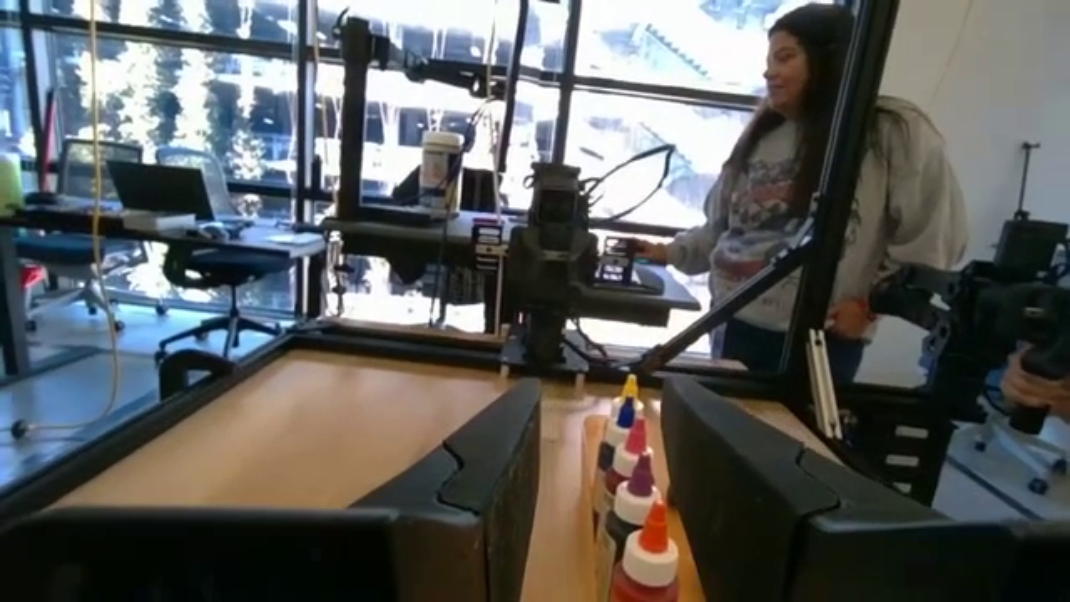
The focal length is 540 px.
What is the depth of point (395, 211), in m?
1.144
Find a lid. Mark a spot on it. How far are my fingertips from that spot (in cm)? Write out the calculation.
Where the fingertips would meet: at (590, 401), depth ≈ 11.0 cm
Lid: at (652, 554), depth ≈ 27.0 cm
Ahead = object depth - fingertip depth = 27.0 - 11.0 = 16.0 cm
Right of the fingertips ≈ 4.6 cm
Down from the fingertips ≈ 10.5 cm
Straight-line distance = √(ahead² + right² + down²) = √(16.0² + 4.6² + 10.5²) = 19.7 cm
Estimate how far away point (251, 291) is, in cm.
323.4
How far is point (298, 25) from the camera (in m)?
3.162
